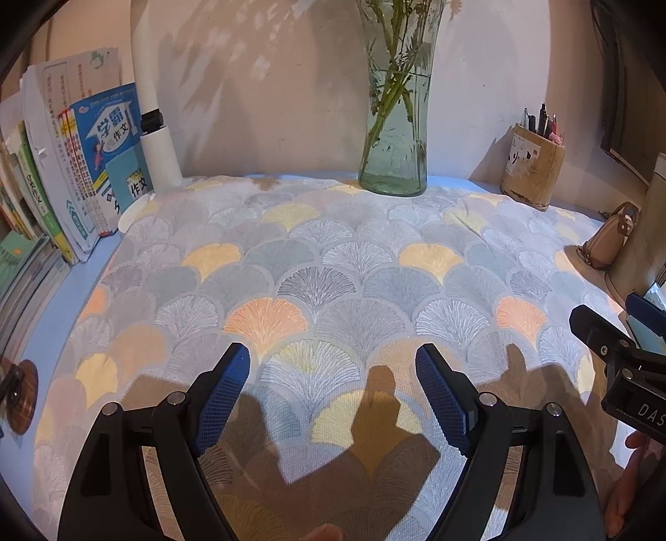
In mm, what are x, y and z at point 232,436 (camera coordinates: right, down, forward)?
(-51, 83, 108)

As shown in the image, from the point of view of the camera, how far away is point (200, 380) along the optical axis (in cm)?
8.0

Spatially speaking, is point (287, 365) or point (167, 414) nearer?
point (167, 414)

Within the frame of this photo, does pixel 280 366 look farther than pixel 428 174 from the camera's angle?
No

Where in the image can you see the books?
[82,173]

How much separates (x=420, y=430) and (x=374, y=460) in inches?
1.14

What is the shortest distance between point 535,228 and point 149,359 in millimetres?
418

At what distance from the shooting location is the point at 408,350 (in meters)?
0.146

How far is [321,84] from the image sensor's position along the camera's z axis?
274 millimetres

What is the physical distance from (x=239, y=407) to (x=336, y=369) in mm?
59

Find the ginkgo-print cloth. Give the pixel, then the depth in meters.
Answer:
(333, 266), 0.200 meters

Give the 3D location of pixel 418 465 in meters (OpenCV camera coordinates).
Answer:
(0.044, 0.094, 0.097)

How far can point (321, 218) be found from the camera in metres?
0.250

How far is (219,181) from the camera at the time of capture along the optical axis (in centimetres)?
30.5

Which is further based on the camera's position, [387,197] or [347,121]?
[347,121]

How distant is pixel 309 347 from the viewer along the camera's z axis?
5.89 inches

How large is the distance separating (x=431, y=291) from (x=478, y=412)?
123 millimetres

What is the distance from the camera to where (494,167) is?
341mm

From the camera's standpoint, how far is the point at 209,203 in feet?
0.881
